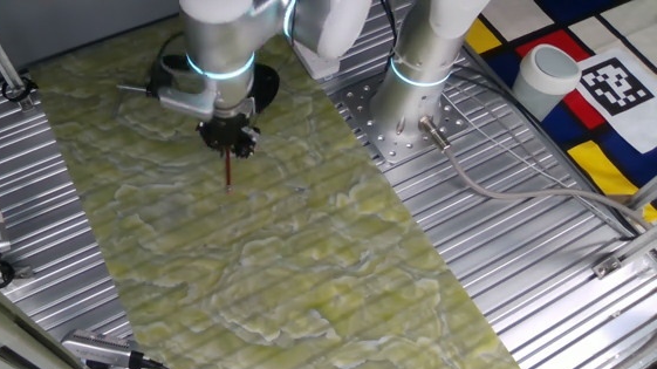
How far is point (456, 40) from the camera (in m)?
0.980
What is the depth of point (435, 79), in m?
1.066
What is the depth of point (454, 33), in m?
0.960
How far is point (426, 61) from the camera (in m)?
1.021
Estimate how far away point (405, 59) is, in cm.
104.6
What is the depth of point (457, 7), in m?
0.895
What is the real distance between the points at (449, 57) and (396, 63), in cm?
10.6
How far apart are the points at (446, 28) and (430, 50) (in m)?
0.060
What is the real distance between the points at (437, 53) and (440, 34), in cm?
4.8
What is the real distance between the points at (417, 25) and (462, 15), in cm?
8.3
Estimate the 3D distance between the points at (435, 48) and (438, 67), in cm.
5.4
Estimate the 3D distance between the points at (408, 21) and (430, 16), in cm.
7.3
